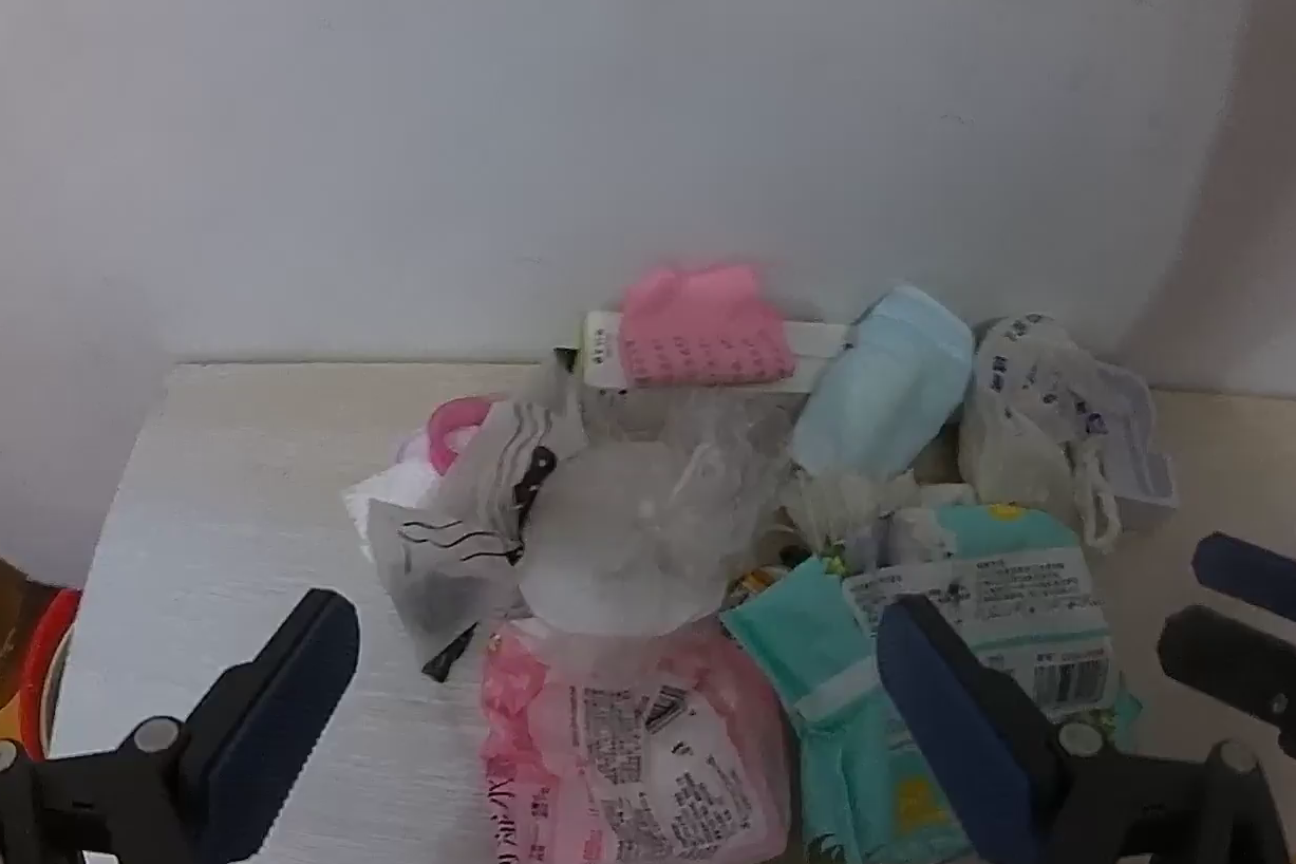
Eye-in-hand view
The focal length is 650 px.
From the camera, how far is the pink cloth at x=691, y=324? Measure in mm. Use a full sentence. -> The pink cloth at x=691, y=324 lies at roughly 300 mm from the camera.
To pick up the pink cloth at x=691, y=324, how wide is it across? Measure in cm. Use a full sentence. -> A gripper closing on the pink cloth at x=691, y=324 needs an opening of about 7.9 cm.
